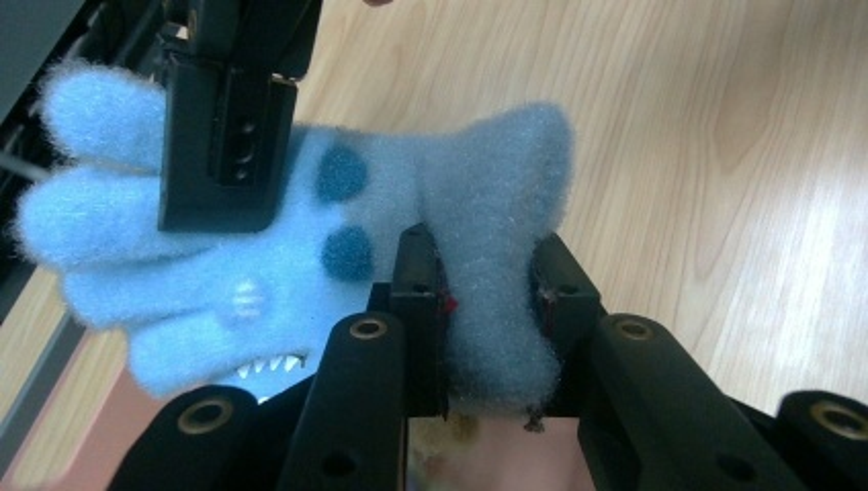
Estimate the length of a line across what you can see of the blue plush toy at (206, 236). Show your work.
True span ~ 10.5 cm
Edge pixels: (17, 219), (529, 265)
Apparent span = sqrt((529 - 17)**2 + (265 - 219)**2) = 514 px
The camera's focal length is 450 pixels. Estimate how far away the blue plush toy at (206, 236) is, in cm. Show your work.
Depth = focal length * true span / apparent span = 450 * 10.5 / 514 = 9.2 cm
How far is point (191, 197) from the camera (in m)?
0.098
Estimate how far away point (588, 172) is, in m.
0.245
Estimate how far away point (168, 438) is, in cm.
5.1
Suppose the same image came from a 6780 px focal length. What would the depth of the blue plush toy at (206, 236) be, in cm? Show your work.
Depth = focal length * true span / apparent span = 6780 * 10.5 / 514 = 138.5 cm
